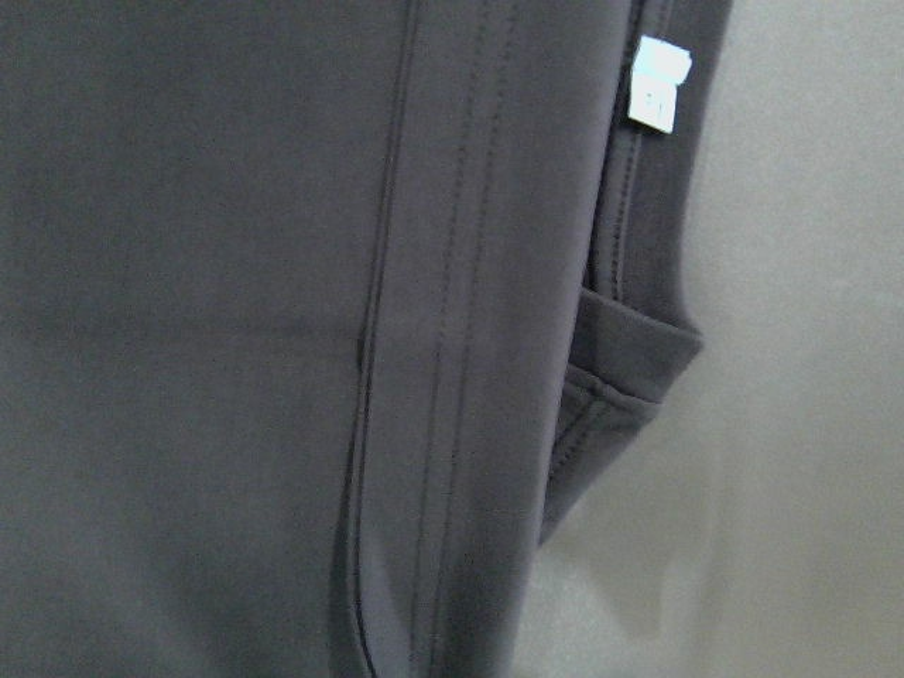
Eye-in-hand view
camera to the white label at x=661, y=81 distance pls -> The depth is 14.8 cm.
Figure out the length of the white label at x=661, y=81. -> I'd say 1.9 cm.
